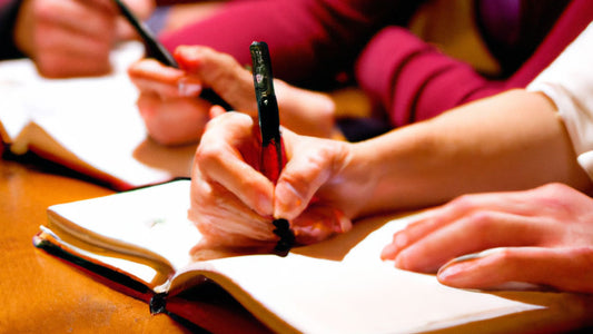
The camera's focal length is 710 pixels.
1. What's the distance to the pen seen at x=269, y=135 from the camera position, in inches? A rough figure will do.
16 inches
